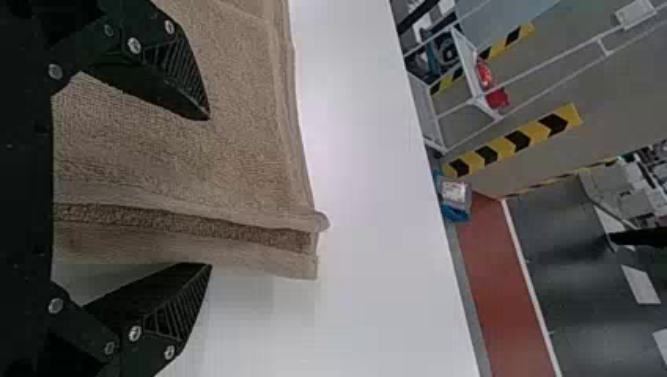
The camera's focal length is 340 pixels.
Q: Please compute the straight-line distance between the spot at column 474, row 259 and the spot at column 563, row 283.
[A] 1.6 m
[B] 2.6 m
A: [A] 1.6 m
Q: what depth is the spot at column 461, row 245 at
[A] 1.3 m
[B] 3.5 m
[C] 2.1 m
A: [C] 2.1 m
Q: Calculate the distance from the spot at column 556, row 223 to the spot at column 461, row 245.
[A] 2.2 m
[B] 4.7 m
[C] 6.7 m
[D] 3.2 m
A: [A] 2.2 m
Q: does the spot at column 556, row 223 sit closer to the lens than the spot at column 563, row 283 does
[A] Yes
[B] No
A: [B] No
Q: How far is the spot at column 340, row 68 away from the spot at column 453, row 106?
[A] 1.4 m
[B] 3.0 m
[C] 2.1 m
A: [C] 2.1 m
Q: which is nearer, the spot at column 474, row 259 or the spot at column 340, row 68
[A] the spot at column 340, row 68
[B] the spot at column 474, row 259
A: [A] the spot at column 340, row 68
